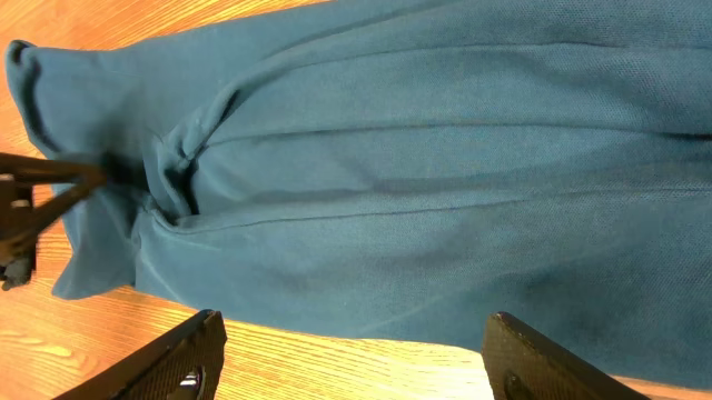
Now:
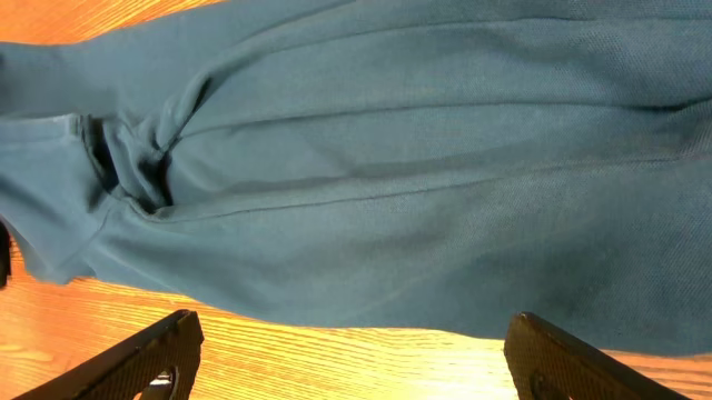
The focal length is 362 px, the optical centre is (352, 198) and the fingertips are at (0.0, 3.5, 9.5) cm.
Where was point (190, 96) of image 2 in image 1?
[218, 106]
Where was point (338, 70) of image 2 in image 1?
[365, 86]
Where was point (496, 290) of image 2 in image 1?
[519, 311]
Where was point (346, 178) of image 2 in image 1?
[369, 192]
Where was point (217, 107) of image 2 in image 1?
[244, 118]
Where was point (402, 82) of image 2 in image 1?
[428, 101]
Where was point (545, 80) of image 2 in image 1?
[574, 104]
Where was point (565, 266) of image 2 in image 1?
[589, 290]
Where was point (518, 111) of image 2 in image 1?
[545, 133]
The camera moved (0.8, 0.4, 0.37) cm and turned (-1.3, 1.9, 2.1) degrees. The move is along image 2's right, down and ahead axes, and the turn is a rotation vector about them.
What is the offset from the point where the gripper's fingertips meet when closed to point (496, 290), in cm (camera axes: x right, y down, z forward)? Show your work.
Same point in image 1: (519, 311)
Lens distortion: small, but the shift is too small to rely on once the turn is undone
Depth ≈ 21.4 cm
Right of the camera = (x − centre x) × depth / focal length = (496 − 352) × 21.4 / 362 = 8.5 cm
Down from the camera = (y − centre y) × depth / focal length = (290 − 198) × 21.4 / 362 = 5.4 cm
From the fingertips = (right, down, depth) − fingertips = (8.5, 5.4, 21.4) − (0.0, 3.5, 9.5) = (8.5, 1.9, 11.9) cm
Would the fingertips close on that exact spot? no
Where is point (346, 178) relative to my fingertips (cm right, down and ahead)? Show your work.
Same point in image 1: (369, 192)
Lens distortion: small
Without the rotation = (369, 192) rotated by (1.3, -1.9, -2.1) degrees = (357, 183)
Disparity in x = 357 − 346 = 11 px
Pixels from centre = 357 − 352 = 5 px
Depth = (focal length × move right − pixels from centre × move ahead) / disparity = (362 × 0.8 − 5 × 0.37) / 11 = (289.6 − 1.85) / 11 = 287.75 / 11 = 26.2 cm
Right of the camera = (x − centre x) × depth / focal length = (346 − 352) × 26.2 / 362 = -0.4 cm
Down from the camera = (y − centre y) × depth / focal length = (178 − 198) × 26.2 / 362 = -1.4 cm
From the fingertips = (right, down, depth) − fingertips = (-0.4, -1.4, 26.2) − (0.0, 3.5, 9.5) = (-0.4, -4.9, 16.7) cm
Would the fingertips close on that exact spot? no
